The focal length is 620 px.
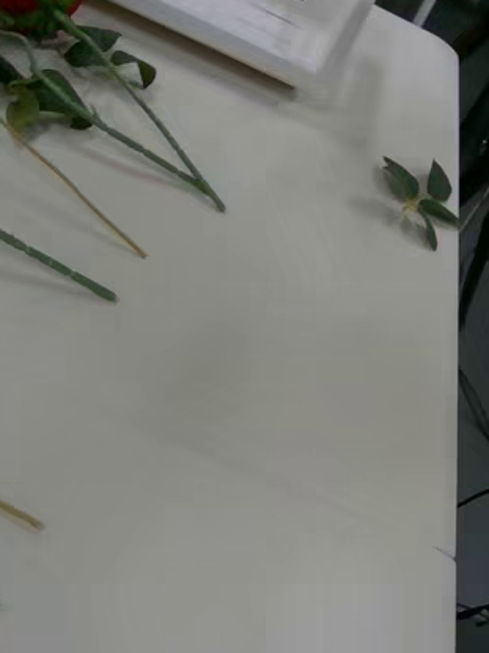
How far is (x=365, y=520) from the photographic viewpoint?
367 mm

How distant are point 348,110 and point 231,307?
377 millimetres

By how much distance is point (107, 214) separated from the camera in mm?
468

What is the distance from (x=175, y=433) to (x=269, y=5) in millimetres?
645

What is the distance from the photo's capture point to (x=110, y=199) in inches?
18.97

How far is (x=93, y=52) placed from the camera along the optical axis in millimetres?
586

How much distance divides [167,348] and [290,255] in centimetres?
15.6

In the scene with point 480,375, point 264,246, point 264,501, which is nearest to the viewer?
point 264,501

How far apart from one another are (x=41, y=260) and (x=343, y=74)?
51.9 centimetres

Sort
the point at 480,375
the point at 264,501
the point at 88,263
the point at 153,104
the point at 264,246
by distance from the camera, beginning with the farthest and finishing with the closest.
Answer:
the point at 480,375 > the point at 153,104 > the point at 264,246 > the point at 88,263 > the point at 264,501

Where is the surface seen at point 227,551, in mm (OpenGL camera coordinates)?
(-9, -122, -324)

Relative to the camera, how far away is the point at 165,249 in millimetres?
465

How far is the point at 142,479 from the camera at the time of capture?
335 millimetres

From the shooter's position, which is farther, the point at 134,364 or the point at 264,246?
the point at 264,246

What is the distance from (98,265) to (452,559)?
0.988 feet

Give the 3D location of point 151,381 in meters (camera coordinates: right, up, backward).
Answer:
(-0.057, -0.035, -0.381)

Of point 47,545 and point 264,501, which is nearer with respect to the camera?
point 47,545

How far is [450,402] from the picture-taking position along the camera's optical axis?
46.2cm

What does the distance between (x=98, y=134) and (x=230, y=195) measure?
0.400 ft

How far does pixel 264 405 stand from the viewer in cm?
39.9

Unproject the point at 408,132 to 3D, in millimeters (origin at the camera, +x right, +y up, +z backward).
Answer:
(189, 223, -737)

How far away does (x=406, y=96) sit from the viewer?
80.2 centimetres
